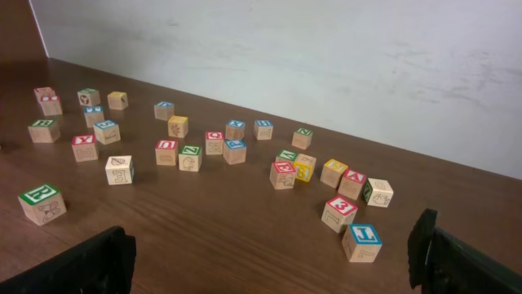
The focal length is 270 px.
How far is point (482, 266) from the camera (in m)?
0.06
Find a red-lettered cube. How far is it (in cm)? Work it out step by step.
Location: (283, 170)
Endpoints: (283, 162), (283, 189)
Size in the image = 189 - 162 = 27 px
Physical size ~ 4.1 cm
Distance from the camera = focal length * physical size / size in the image = 270 * 4.1 / 27 = 41.0 cm
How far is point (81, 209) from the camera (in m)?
0.32
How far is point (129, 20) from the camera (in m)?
0.71
